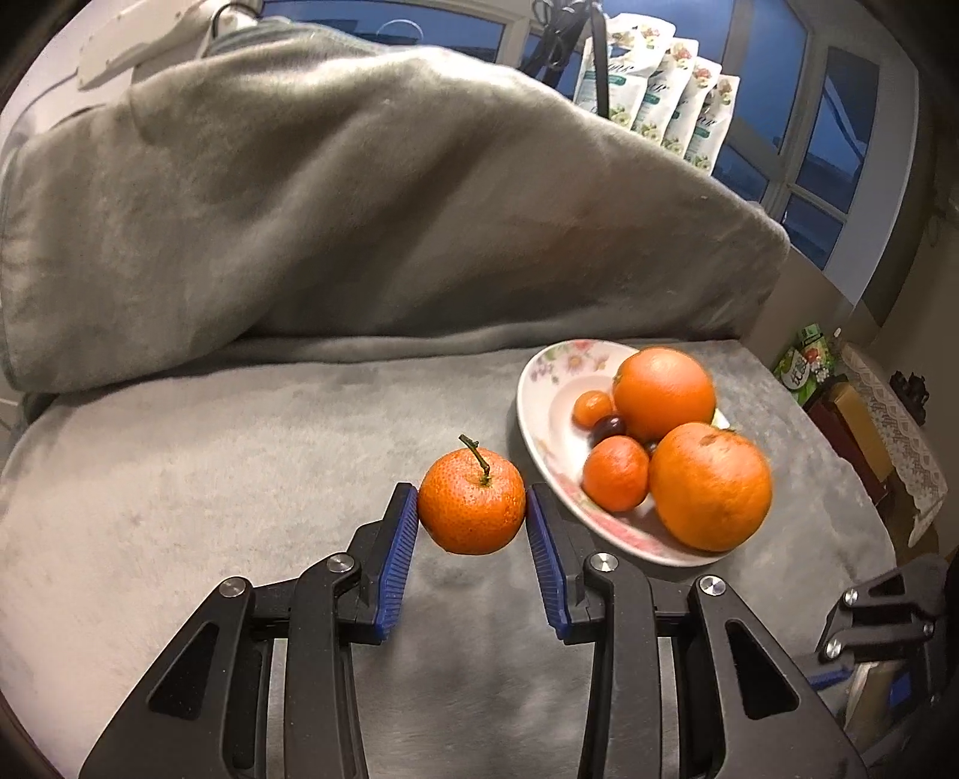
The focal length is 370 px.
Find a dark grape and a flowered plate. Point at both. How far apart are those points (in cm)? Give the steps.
Dark grape: at (611, 425), depth ≈ 21.3 cm
Flowered plate: at (567, 369), depth ≈ 24.5 cm
Difference across the image ≈ 4.1 cm
Depth difference = 24.5 - 21.3 = 3.2 cm
Straight-line distance = √(difference across the image² + depth difference²) = √(4.1² + 3.2²) = 5.2 cm
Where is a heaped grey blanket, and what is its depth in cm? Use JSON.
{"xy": [314, 190], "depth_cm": 15.4}
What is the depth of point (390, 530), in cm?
9.1
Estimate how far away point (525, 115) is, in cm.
17.2
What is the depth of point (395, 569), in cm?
8.3
